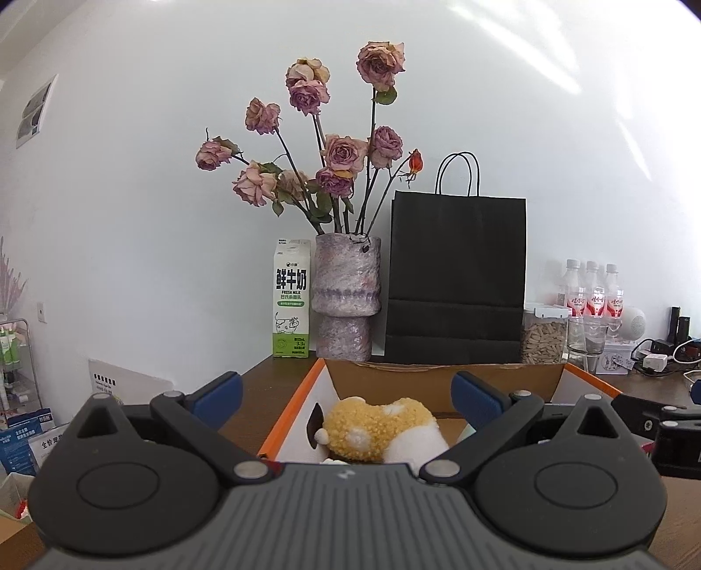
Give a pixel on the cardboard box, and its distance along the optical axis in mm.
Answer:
[443,380], 379 mm

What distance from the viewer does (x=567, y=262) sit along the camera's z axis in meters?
0.59

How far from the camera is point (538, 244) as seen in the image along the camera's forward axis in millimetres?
631

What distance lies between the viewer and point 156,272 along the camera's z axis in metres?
0.79

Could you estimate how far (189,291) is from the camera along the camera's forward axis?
0.77 metres

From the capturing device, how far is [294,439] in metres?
0.22

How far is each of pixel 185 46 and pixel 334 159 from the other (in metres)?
0.80

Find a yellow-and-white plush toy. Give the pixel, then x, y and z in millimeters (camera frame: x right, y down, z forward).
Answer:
(380,430), at (28, 117, 263)

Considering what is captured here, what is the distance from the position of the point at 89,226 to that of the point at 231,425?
95.2cm

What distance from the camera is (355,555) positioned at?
0.124ft

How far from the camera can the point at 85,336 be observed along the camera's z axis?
86.1cm

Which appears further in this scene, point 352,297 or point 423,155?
point 423,155

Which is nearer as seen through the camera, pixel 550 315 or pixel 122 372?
pixel 550 315

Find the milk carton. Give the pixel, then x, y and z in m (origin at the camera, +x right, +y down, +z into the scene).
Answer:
(292, 298), at (-0.105, 0.010, 0.626)

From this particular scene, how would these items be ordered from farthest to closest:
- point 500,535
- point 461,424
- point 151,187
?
1. point 151,187
2. point 461,424
3. point 500,535

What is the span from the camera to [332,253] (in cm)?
58.2

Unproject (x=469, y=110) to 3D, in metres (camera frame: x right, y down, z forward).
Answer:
(0.279, -0.419, 0.631)

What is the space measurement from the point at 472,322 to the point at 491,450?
528mm

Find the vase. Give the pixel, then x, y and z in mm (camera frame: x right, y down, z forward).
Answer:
(346, 294), at (-2, 2, 581)

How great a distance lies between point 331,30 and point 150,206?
0.69 m

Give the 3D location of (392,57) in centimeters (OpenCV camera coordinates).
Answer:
(6.2, -32.8, 36.7)
